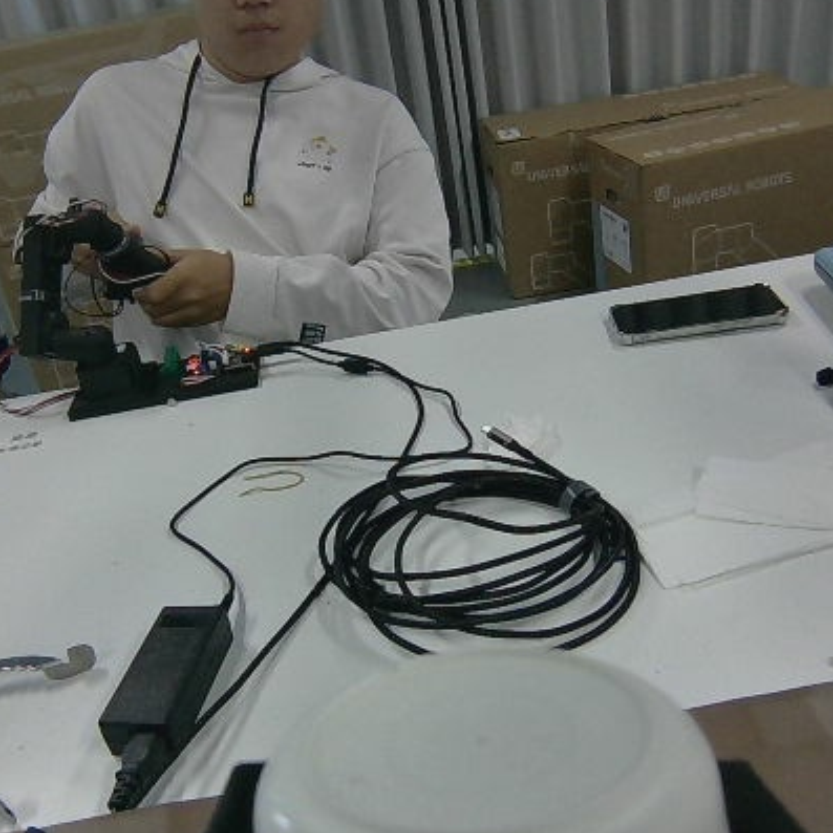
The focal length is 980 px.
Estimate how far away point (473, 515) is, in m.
0.741
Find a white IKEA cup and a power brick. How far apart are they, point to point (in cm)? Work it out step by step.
White IKEA cup: at (496, 810), depth ≈ 10.9 cm
Power brick: at (162, 674), depth ≈ 60.0 cm
Offset in the image plane ≈ 19.1 cm
Depth offset = 60.0 − 10.9 = 49.1 cm
Straight-line distance = √(offset in the image plane² + depth offset²) = √(19.1² + 49.1²) = 52.7 cm
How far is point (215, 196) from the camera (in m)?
1.285
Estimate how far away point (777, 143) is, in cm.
244.5
